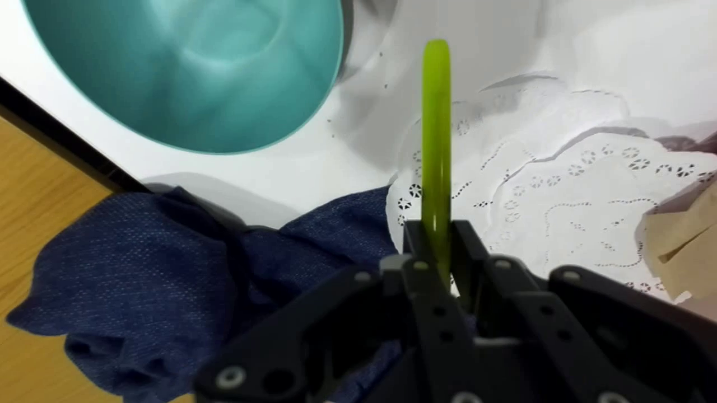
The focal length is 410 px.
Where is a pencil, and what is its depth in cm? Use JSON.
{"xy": [436, 134], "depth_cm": 15.6}
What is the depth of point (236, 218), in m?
0.414
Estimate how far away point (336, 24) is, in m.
0.247
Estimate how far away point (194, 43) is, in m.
0.298
